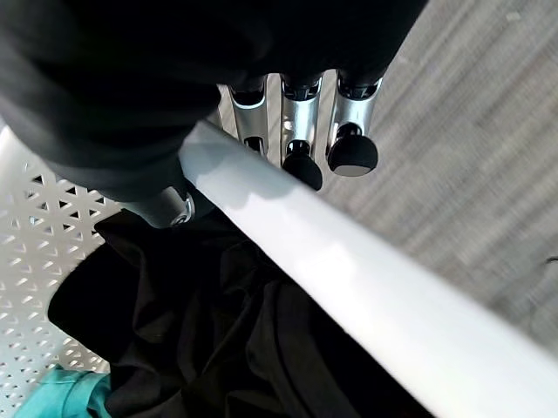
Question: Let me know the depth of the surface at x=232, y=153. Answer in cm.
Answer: 9.4 cm

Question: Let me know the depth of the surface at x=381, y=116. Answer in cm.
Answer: 70.0 cm

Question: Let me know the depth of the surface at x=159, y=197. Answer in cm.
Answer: 8.6 cm

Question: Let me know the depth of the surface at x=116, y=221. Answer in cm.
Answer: 16.8 cm

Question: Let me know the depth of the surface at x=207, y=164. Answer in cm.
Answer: 9.7 cm

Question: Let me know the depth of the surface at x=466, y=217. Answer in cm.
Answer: 55.0 cm

